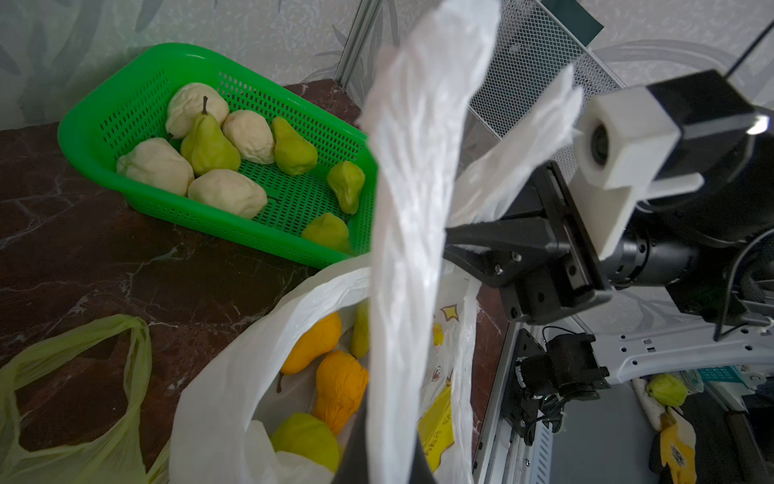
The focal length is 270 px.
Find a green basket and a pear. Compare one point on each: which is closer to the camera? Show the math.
Green basket: at (119, 115), depth ≈ 31.1 cm
Pear: at (294, 150), depth ≈ 43.8 cm
Comparison: 31.1 < 43.8
Closer to the camera: green basket
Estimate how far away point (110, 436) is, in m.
0.230
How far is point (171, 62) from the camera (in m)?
0.372
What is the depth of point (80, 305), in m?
0.275
